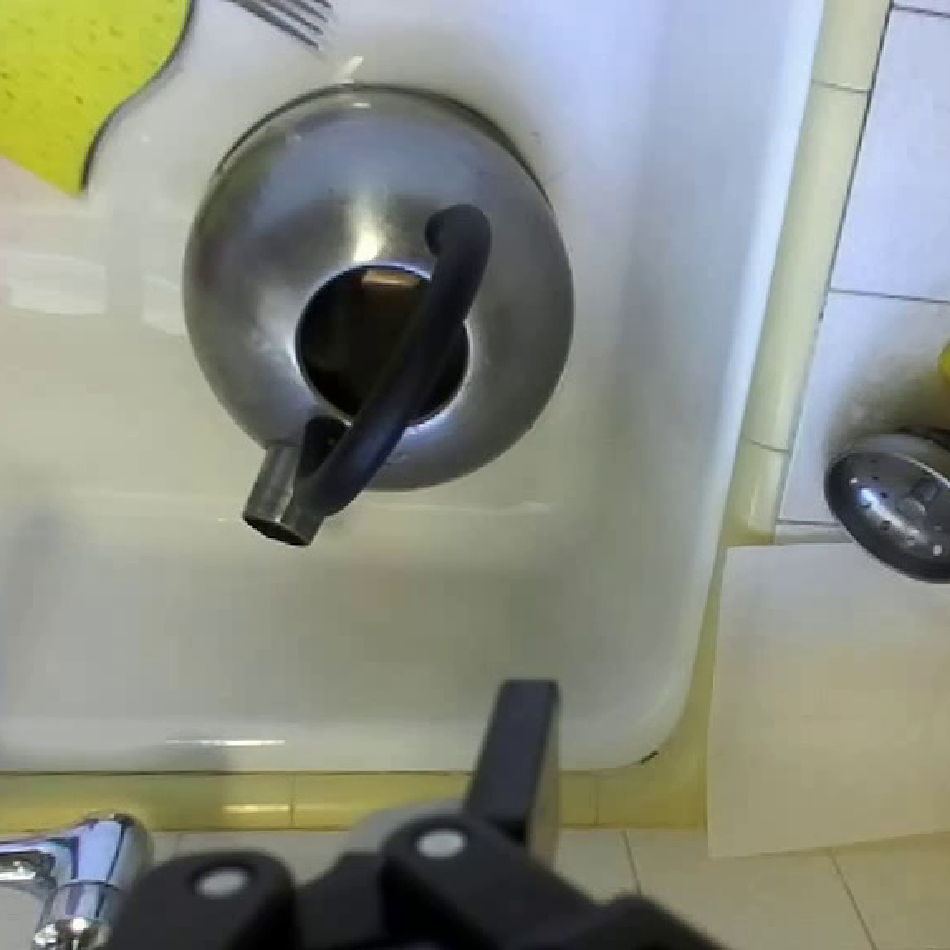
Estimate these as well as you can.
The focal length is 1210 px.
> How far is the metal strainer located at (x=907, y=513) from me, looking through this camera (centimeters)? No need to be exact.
54 cm.
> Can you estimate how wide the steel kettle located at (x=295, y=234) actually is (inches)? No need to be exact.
7 in.
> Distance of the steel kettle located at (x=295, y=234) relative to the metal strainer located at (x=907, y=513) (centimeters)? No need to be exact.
30 cm.
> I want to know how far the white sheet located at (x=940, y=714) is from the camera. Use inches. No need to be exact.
25 in.
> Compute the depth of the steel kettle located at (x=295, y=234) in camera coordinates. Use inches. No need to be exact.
21 in.
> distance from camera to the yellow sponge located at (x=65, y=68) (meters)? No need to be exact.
0.55 m.
